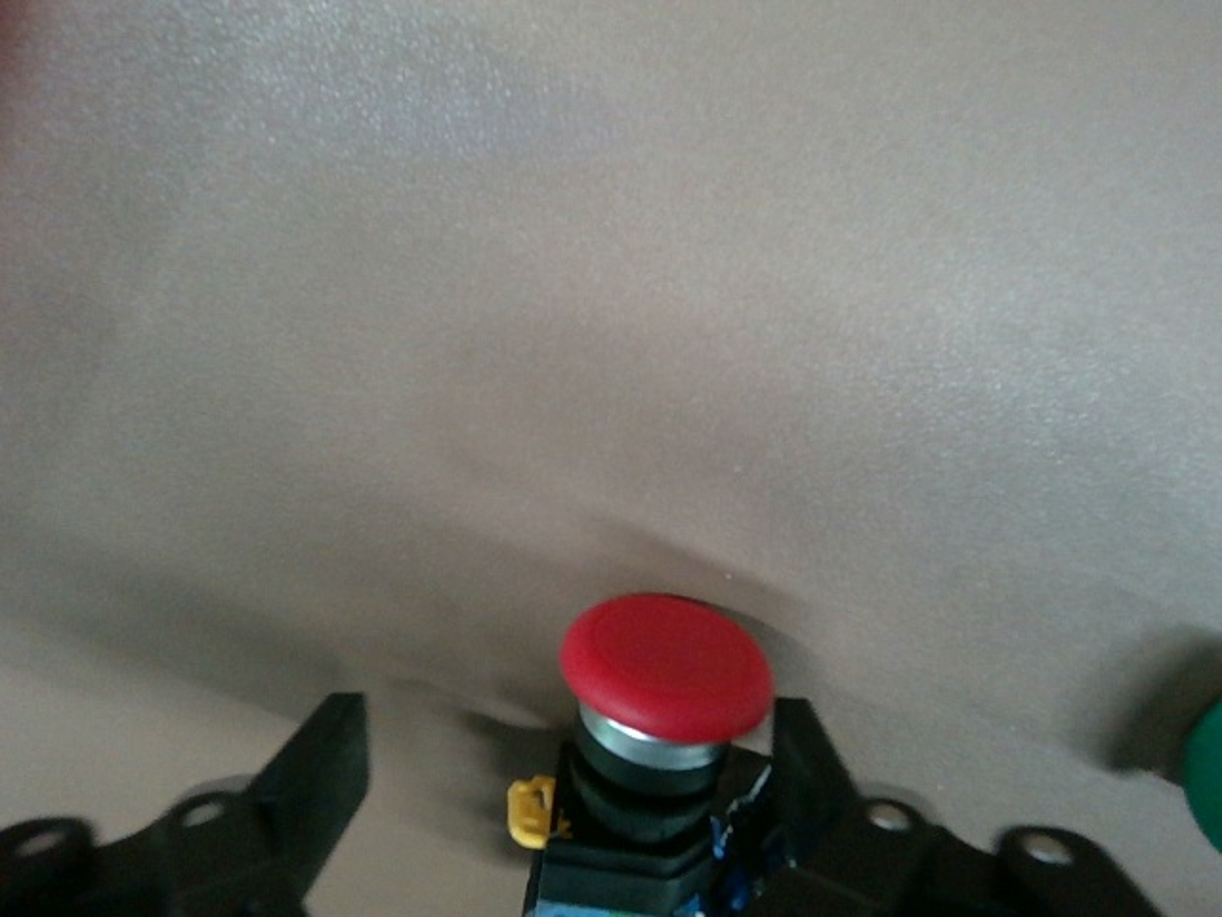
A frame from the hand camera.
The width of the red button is 4 cm.
